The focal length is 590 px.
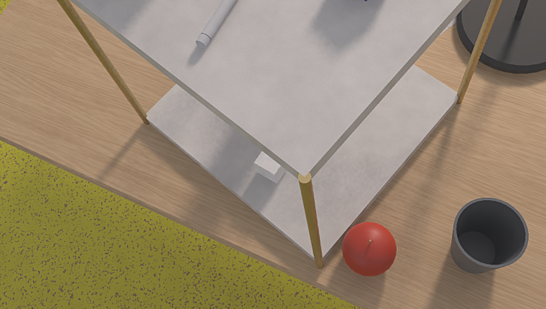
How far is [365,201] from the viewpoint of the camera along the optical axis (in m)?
0.715

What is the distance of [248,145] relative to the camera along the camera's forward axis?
0.762m

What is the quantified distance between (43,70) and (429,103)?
0.554 m

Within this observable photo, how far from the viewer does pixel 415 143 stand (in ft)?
2.419

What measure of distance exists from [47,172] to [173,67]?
1288 mm

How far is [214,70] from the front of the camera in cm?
47.6

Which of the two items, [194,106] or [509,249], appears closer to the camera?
[509,249]

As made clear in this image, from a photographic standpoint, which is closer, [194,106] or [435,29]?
[435,29]

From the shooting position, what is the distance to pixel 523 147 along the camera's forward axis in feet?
2.424

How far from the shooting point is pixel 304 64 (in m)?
0.469

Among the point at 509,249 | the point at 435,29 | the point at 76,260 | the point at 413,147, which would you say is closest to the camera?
the point at 435,29

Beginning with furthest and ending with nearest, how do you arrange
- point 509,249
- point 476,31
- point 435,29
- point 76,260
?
point 76,260
point 476,31
point 509,249
point 435,29

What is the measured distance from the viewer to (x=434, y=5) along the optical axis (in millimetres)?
477

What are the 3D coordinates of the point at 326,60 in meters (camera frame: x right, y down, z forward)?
(0.042, -0.075, 0.468)

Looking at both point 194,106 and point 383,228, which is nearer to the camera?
point 383,228

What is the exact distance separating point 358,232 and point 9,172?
4.255 ft

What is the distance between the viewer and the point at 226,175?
749 millimetres

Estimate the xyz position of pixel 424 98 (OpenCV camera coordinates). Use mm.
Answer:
(196, -72, 760)

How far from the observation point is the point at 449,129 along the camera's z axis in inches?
29.90

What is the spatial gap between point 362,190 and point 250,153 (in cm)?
15.0

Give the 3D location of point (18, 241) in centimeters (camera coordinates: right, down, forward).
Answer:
(-68.1, 23.2, 157.1)

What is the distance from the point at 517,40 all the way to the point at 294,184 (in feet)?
1.161

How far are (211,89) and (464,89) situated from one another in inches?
15.51
